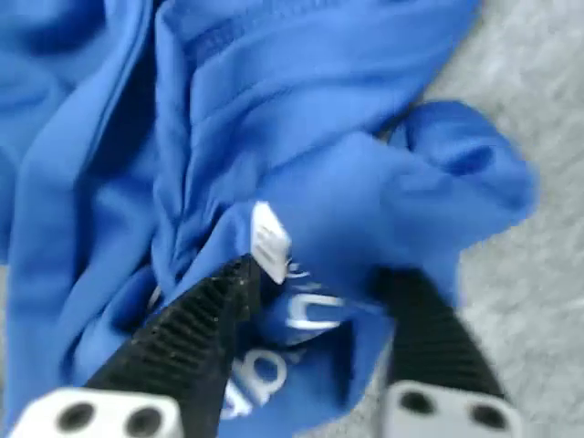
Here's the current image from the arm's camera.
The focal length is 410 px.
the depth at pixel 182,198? 13.7 centimetres
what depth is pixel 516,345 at 17.6 centimetres
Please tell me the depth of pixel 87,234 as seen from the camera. 14.9 centimetres
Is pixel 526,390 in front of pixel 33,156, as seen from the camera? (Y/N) N
